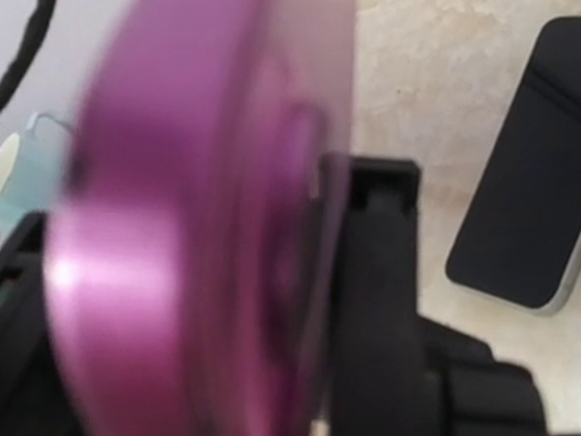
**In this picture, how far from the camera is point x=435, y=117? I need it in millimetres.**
449 mm

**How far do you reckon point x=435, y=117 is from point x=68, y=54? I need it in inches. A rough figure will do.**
20 in

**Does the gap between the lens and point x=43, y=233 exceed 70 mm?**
yes

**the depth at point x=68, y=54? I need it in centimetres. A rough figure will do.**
82 cm

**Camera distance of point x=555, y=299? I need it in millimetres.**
331 mm

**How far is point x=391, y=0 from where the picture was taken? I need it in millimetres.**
531 mm

